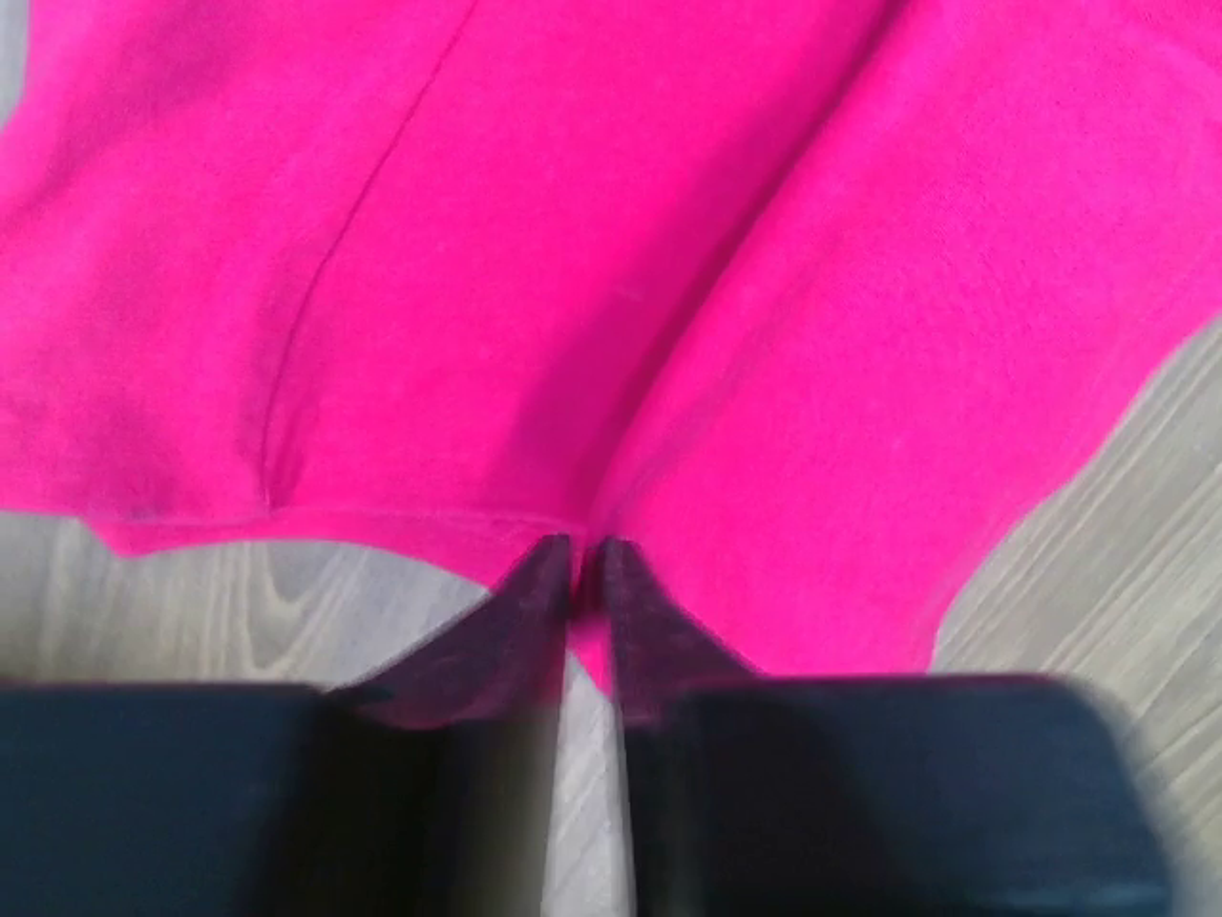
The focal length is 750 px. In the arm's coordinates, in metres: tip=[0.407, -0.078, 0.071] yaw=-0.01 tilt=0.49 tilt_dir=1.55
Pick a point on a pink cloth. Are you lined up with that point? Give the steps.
Pink cloth: at (774, 291)
Going straight down, the gripper lands at: (592, 457)
Gap right in the image ≈ 0.044 m
Gap up in the image ≈ 0.043 m
Image right, in the arm's axes = (cos(yaw), sin(yaw)) = (cos(-0.01), sin(-0.01)) = (1.000, -0.010)
Image up, in the arm's axes = (-sin(yaw), cos(yaw)) = (0.010, 1.000)
Move = gap right × image right + gap up × image up = 0.044 × (1.000, -0.010) + 0.043 × (0.010, 1.000) = (0.044, 0.043) m
New position = tip + move = (0.407, -0.078) + (0.044, 0.043) = (0.451, -0.035) m
Distance to move = √(0.044² + 0.043²) = 0.062 m
Lined up (within 0.02 m)? 0.062 ≥ 0.02, so no
